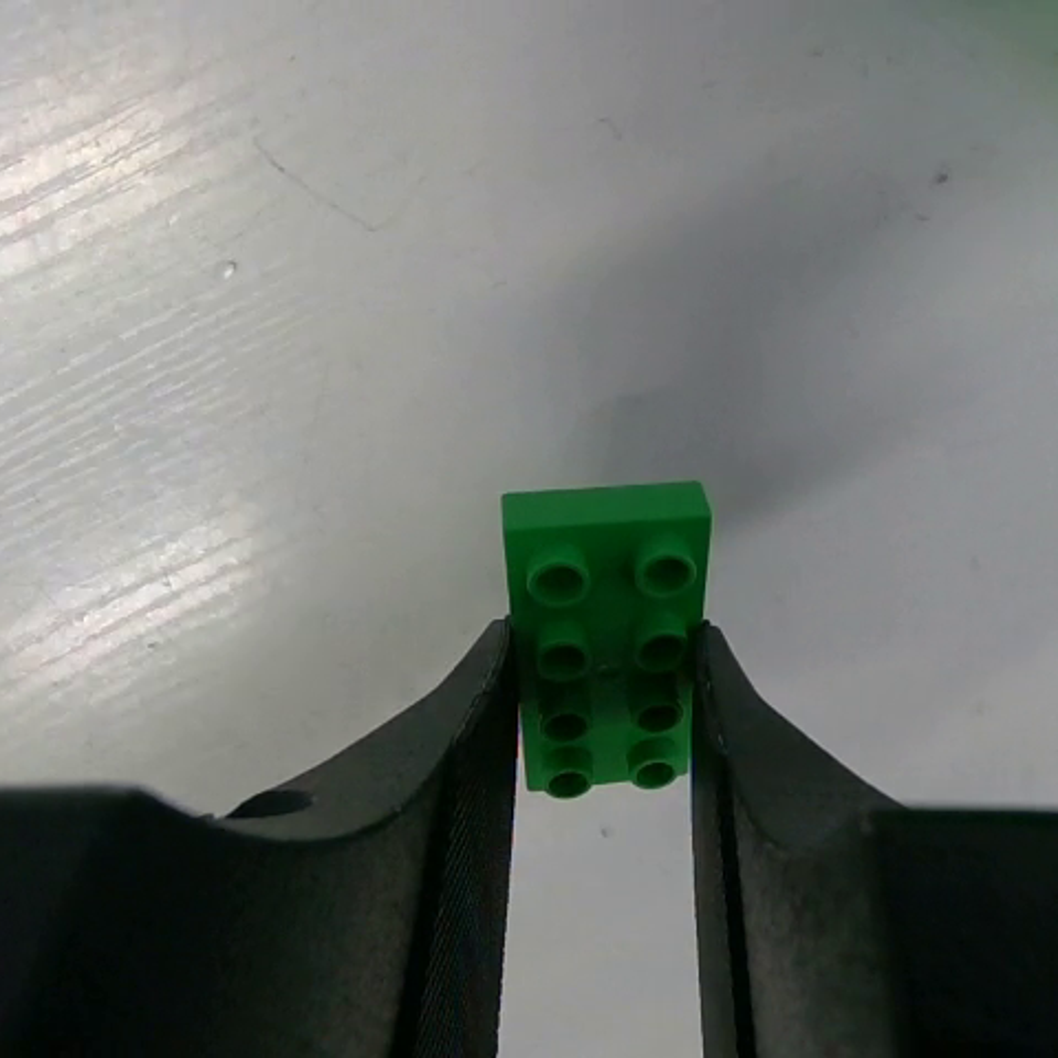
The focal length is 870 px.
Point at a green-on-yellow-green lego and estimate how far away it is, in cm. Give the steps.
Position in the image: (607, 563)
Opposite edges: (517, 646), (693, 634)
Span in the image = √((693 - 517)² + (646 - 634)²) = 176 px
Actual span ≈ 2.8 cm
Distance = focal length · actual span / span in the image = 870 · 2.8 / 176 = 13.8 cm
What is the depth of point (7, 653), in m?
0.160
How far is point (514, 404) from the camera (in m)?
0.161
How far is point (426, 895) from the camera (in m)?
0.071
